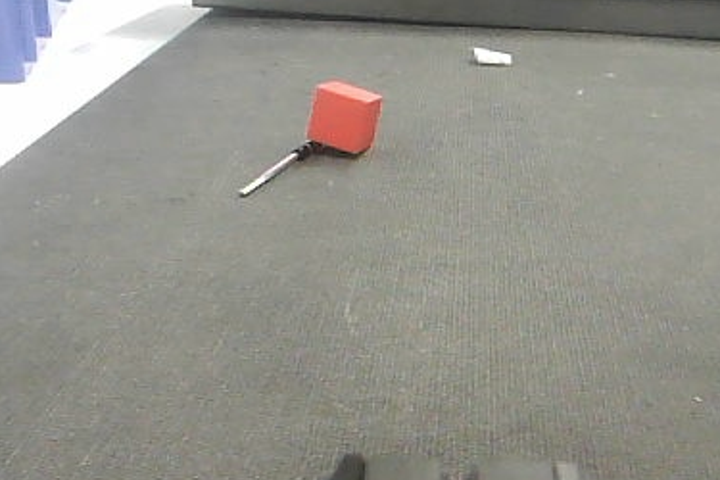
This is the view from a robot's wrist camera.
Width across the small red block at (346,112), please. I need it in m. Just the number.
0.040
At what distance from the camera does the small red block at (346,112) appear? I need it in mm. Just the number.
596
